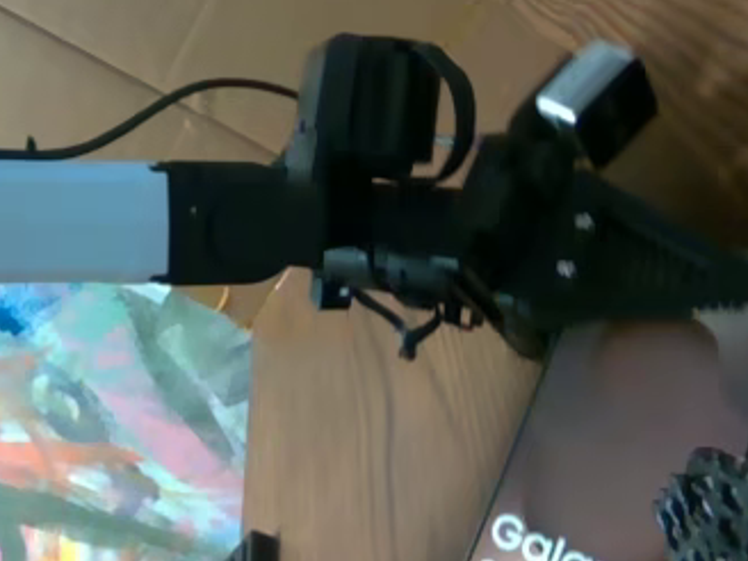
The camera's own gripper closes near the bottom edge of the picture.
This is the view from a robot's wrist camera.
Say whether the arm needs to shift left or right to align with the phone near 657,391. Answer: right
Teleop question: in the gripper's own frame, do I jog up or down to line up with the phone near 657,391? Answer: down
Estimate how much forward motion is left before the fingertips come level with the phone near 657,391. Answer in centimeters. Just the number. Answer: 16.6
